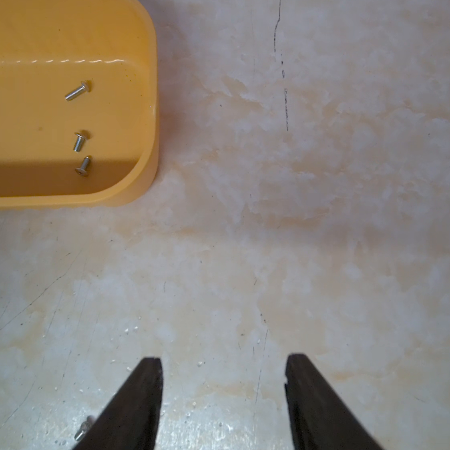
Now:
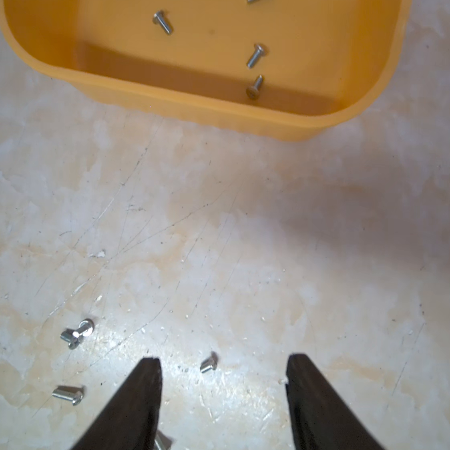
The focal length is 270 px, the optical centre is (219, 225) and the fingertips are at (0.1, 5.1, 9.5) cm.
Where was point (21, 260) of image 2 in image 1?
out of view
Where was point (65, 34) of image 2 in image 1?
out of view
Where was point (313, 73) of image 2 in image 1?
[132, 144]
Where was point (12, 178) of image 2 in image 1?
out of view
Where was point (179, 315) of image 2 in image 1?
[48, 389]
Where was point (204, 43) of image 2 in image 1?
[35, 139]
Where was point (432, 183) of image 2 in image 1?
[248, 210]
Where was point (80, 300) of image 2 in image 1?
out of view
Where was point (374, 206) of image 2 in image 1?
[205, 241]
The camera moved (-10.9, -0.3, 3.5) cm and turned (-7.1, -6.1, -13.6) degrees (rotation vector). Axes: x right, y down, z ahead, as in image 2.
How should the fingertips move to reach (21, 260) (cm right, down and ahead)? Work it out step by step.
Match in image 1: out of view, so can't triangulate
Estimated depth: about 22.9 cm
Right of the camera: about -16.9 cm
Down from the camera: about 2.8 cm
Offset = (right, down, depth) - fingertips = (-16.9, 2.8, 22.9) - (0.1, 5.1, 9.5) = (-17.0, -2.3, 13.4) cm
If I closed now, would that point be between the fingertips? no
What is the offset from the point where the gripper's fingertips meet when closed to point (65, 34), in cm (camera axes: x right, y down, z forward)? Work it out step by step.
Match in image 1: out of view, so can't triangulate
Estimated depth: about 21.7 cm
Right of the camera: about -12.5 cm
Down from the camera: about -14.4 cm
Offset = (right, down, depth) - fingertips = (-12.5, -14.4, 21.7) - (0.1, 5.1, 9.5) = (-12.6, -19.5, 12.2) cm
If I closed now, would that point be between the fingertips? no
